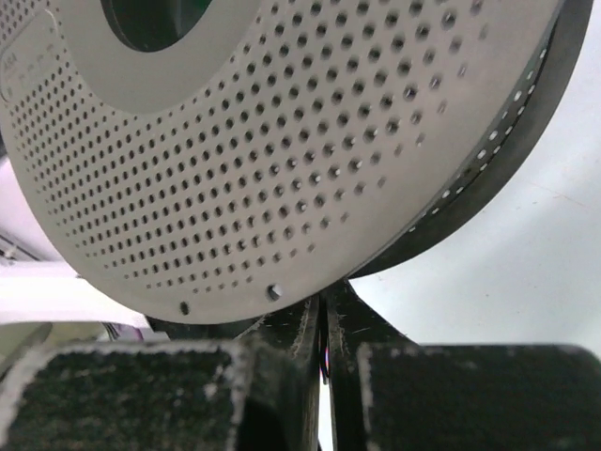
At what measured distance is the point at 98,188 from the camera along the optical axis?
120 millimetres

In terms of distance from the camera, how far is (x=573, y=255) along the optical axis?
1.033 ft

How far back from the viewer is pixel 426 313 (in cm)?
36.7

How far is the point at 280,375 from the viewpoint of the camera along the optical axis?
0.131ft

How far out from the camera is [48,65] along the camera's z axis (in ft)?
0.437

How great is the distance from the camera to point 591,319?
27.5cm

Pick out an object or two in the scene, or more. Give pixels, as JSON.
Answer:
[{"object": "cable", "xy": [324, 365]}, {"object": "spool", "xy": [280, 169]}]

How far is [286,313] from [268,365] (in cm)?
6.1

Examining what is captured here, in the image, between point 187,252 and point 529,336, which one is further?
point 529,336

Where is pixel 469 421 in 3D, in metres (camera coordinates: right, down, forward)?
(0.013, 0.015, 0.030)

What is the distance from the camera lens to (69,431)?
0.031 metres

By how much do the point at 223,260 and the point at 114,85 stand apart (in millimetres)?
61

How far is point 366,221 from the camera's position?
0.073 meters

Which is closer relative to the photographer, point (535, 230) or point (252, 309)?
point (252, 309)

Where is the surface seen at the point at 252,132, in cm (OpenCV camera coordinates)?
(-1.0, -2.0, 8.7)

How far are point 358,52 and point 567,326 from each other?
30.0 centimetres

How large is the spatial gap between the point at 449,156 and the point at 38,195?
0.439 ft
